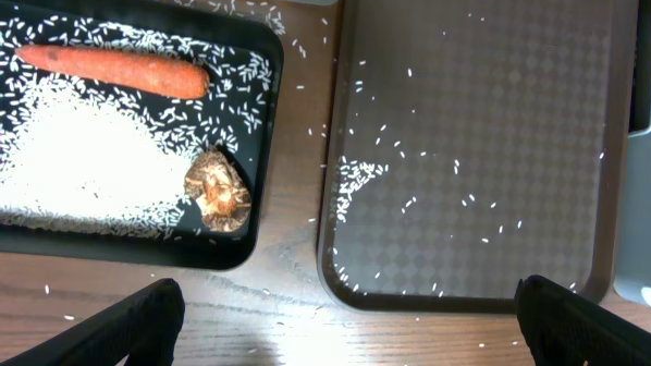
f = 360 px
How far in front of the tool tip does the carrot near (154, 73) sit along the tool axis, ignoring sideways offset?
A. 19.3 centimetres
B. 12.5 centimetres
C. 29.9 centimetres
A. 19.3 centimetres
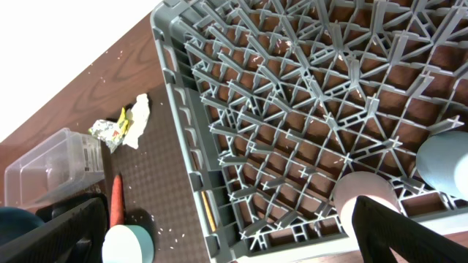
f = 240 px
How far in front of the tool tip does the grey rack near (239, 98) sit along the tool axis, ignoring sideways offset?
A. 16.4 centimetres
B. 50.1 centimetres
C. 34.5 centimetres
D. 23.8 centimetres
C. 34.5 centimetres
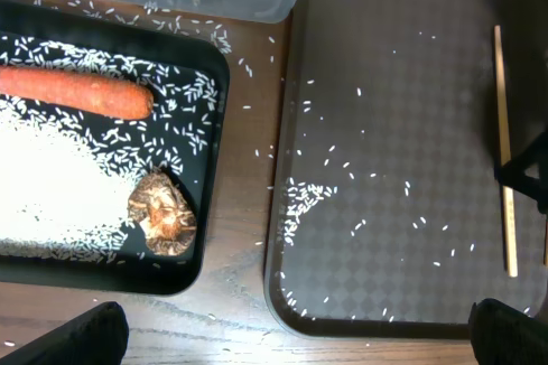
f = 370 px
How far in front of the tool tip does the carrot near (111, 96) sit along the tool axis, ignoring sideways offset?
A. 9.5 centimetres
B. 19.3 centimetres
B. 19.3 centimetres
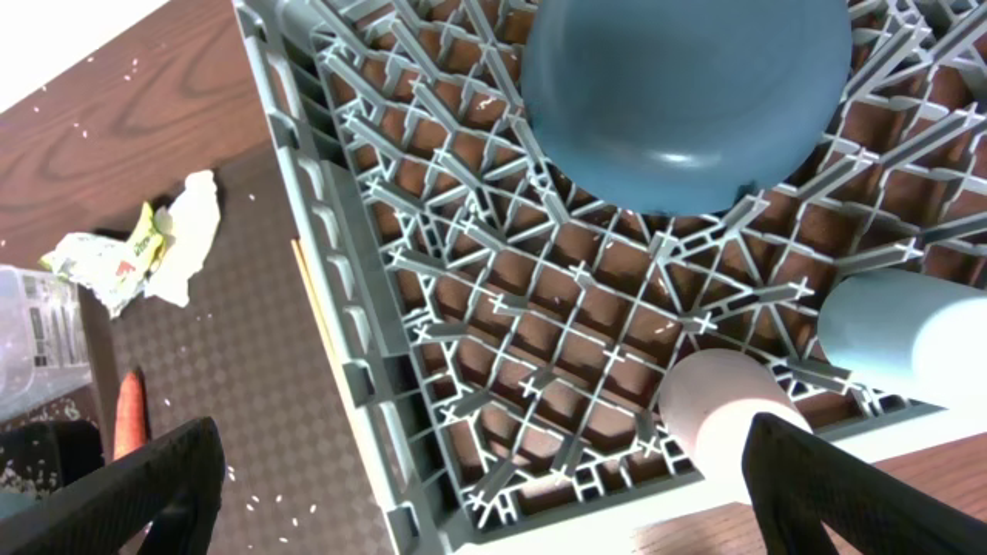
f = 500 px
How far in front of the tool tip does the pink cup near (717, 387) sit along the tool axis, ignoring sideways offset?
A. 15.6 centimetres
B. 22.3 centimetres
A. 15.6 centimetres
